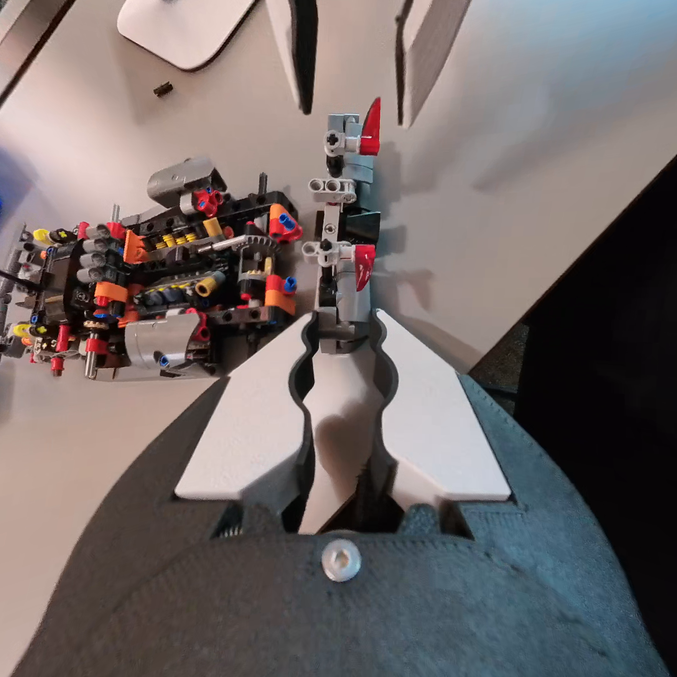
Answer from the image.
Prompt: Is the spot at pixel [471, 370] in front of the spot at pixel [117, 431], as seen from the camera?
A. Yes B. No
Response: A

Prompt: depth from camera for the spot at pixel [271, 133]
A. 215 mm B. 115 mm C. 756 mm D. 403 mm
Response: A

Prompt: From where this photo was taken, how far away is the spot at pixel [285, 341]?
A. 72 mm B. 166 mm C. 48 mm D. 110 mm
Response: D

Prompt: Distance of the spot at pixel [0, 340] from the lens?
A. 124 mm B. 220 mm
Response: B

